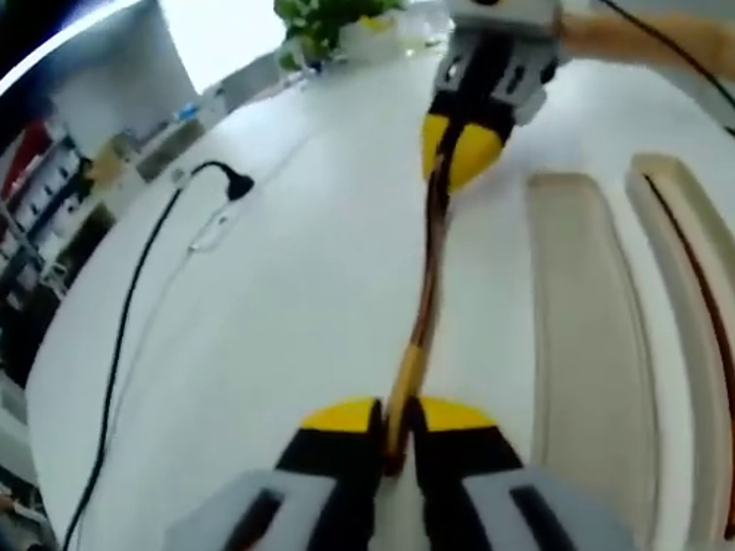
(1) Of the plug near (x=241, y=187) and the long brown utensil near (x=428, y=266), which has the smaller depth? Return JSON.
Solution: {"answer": "long brown utensil"}
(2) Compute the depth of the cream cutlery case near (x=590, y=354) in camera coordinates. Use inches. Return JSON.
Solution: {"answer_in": 4.1}
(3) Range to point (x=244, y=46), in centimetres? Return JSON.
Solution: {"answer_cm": 224.3}
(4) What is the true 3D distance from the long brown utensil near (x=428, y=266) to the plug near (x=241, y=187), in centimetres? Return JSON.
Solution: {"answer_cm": 25.2}
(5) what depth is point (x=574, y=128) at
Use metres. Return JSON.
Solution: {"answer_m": 0.213}
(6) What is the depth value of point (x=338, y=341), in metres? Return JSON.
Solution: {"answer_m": 0.157}
